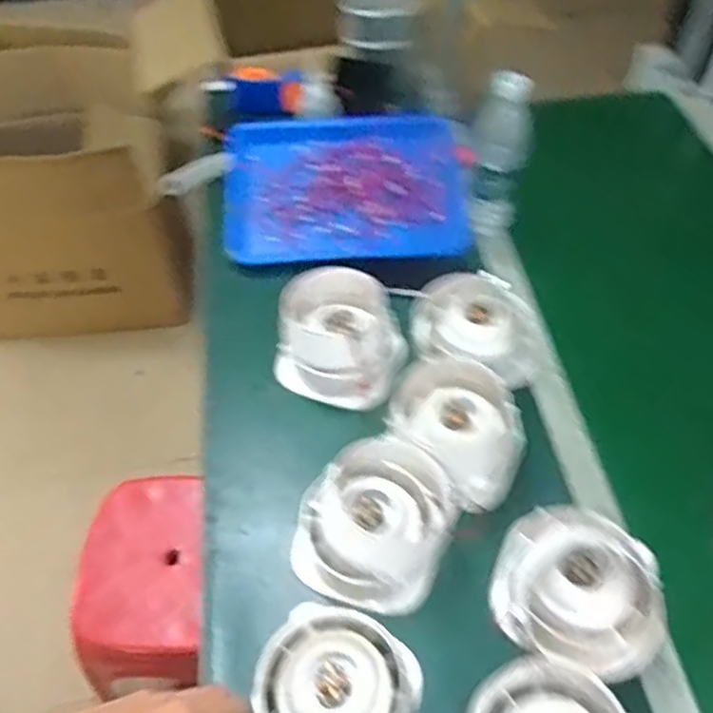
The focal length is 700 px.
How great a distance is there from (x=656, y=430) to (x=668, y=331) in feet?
0.56

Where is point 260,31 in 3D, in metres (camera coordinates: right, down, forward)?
(-0.209, -0.711, 1.542)

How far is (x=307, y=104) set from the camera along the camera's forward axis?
1.08 m

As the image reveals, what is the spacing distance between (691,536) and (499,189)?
0.65m

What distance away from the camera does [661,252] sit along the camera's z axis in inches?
47.48

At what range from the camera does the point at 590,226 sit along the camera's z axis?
4.257 feet

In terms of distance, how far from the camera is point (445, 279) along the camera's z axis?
2.785 ft

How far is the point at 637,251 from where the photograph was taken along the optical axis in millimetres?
1246

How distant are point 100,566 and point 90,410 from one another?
88.2 centimetres

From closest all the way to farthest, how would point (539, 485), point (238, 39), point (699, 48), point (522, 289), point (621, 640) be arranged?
point (621, 640) < point (539, 485) < point (522, 289) < point (699, 48) < point (238, 39)

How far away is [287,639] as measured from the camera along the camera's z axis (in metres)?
0.61

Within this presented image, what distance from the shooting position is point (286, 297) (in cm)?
83.8

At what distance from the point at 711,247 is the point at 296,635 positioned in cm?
93.3

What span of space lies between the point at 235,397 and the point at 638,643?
0.51 meters

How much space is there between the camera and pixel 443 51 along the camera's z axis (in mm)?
1161

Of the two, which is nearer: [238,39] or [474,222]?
[474,222]

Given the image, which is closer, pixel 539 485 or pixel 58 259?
pixel 539 485

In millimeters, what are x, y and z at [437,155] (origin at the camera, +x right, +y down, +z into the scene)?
(121, -300, 1049)

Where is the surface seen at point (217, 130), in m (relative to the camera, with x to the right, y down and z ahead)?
(-0.236, -0.383, 1.193)

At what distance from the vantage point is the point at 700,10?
1.16 metres

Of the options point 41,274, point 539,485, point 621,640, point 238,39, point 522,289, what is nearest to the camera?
point 621,640

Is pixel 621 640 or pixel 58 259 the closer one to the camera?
pixel 621 640

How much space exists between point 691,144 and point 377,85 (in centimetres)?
53.0
